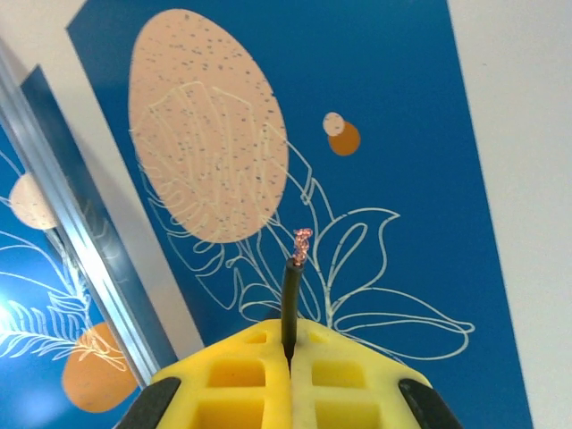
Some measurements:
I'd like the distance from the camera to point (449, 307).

25.2 cm

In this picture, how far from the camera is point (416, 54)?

20.4 cm

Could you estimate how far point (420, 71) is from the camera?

20.7 cm

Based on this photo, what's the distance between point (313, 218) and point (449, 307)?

12.4 cm

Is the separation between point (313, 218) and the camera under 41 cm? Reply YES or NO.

YES

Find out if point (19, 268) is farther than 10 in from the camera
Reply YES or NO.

YES

